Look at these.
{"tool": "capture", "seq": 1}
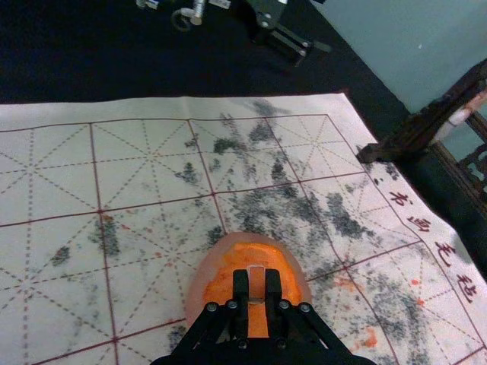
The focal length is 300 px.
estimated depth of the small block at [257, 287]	6 inches
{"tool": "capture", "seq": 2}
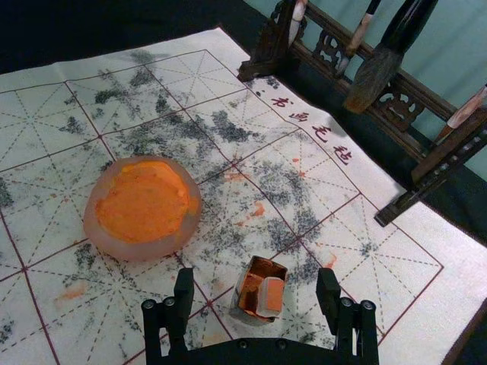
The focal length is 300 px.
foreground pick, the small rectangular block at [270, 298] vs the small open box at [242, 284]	the small rectangular block
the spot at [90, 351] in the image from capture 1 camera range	8 inches
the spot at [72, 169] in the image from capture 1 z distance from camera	10 inches
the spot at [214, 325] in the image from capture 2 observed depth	9 inches
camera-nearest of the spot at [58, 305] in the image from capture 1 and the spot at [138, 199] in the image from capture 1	the spot at [58, 305] in the image from capture 1
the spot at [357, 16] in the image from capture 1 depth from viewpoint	21 inches
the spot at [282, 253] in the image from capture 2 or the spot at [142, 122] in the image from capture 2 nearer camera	the spot at [282, 253] in the image from capture 2
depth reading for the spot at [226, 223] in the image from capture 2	11 inches
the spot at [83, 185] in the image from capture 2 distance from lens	11 inches
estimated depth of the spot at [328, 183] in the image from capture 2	12 inches
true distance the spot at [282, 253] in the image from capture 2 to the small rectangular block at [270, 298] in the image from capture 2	4 inches
